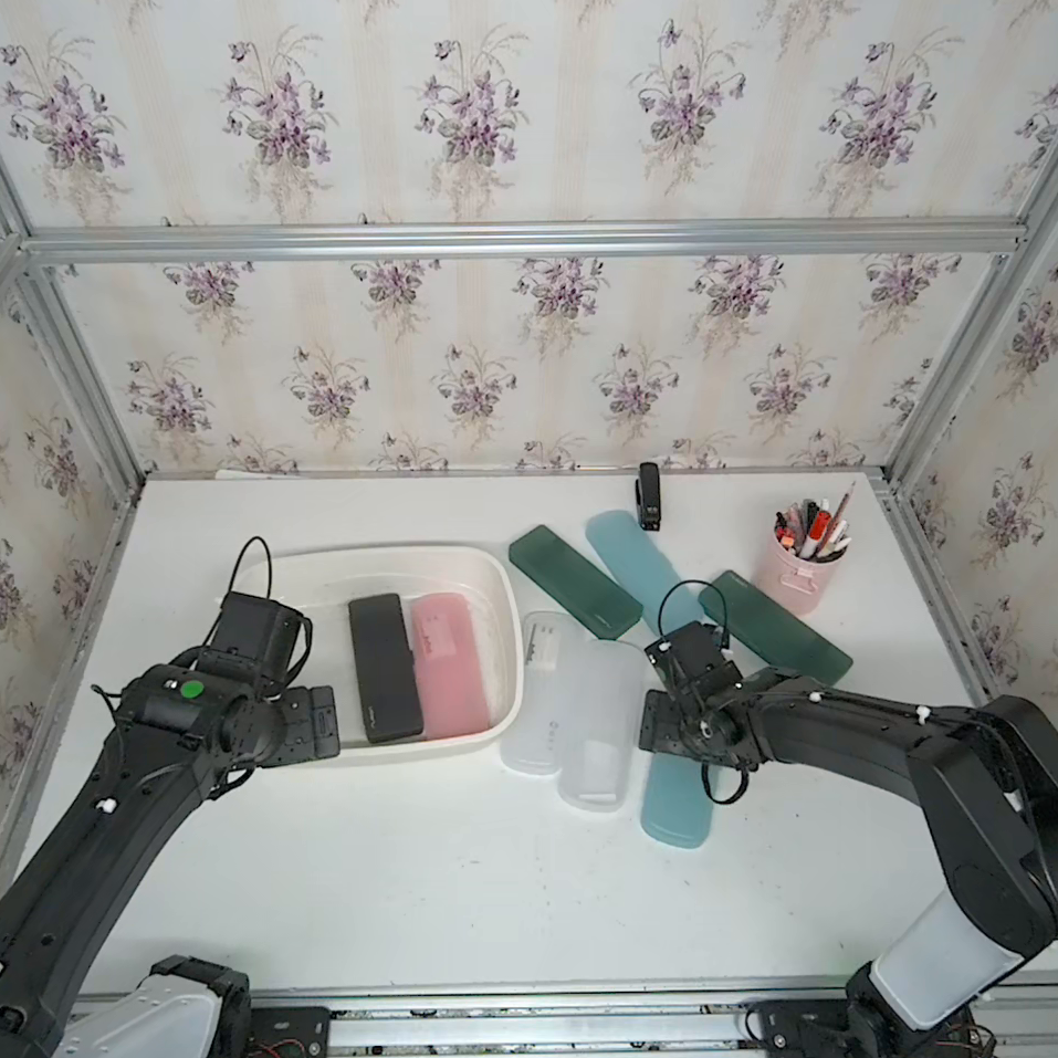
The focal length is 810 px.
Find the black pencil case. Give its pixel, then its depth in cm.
(389, 697), 96.4 cm
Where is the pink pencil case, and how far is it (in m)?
(451, 680), 1.004 m
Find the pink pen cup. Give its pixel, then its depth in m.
(808, 541), 1.016 m
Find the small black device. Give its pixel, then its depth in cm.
(649, 490), 116.9 cm
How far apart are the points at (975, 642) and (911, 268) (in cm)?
50.8
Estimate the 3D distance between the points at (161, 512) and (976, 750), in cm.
106.6
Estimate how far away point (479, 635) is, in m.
1.039
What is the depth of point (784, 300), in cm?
106.7
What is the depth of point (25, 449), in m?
1.010
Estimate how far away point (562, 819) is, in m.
0.901
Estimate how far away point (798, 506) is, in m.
1.034
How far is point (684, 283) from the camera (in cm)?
105.2
